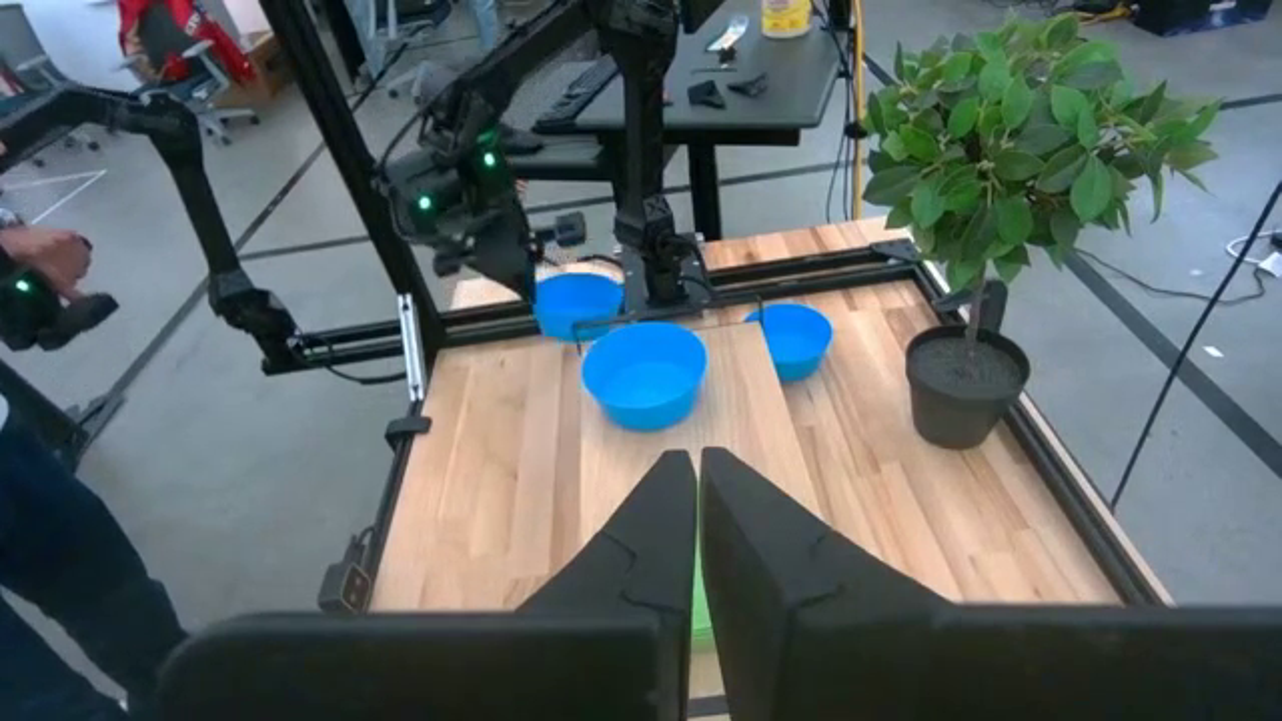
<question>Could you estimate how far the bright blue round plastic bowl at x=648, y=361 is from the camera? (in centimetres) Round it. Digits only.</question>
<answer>65</answer>
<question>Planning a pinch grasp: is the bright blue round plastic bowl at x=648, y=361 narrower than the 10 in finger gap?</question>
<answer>Yes</answer>
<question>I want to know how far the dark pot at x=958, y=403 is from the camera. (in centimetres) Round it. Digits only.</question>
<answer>66</answer>
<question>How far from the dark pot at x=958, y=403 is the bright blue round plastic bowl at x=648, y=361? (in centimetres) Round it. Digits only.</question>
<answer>32</answer>
